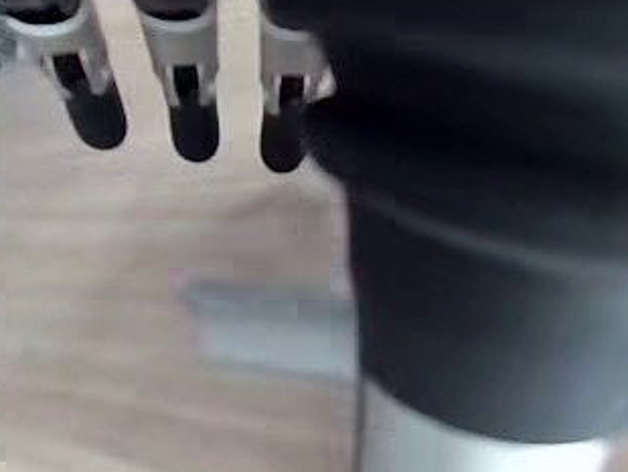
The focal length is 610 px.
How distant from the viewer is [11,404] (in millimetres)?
116

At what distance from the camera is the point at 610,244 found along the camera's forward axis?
4.8 cm

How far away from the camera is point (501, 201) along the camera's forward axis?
49mm

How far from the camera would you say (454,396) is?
56 mm

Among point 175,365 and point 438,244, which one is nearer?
point 438,244

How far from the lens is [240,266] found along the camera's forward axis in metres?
0.128

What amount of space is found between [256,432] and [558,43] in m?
0.066

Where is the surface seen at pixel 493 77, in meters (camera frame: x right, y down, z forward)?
(0.013, -0.011, 0.047)

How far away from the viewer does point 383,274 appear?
0.190ft

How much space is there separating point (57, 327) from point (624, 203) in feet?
0.383

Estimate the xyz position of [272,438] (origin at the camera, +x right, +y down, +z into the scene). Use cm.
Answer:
(-0.6, 2.9, 8.6)

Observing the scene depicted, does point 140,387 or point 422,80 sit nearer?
point 422,80

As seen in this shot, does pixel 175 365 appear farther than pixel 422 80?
Yes

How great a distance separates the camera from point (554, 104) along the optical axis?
4.6 cm

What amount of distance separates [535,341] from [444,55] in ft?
0.081

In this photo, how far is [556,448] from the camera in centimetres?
5.6

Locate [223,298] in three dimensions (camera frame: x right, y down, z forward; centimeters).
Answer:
(-1.8, 1.2, 11.9)

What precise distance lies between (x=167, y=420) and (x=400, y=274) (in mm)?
38

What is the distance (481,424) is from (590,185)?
0.023m

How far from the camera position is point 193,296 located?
0.404ft

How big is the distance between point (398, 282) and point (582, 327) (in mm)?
16
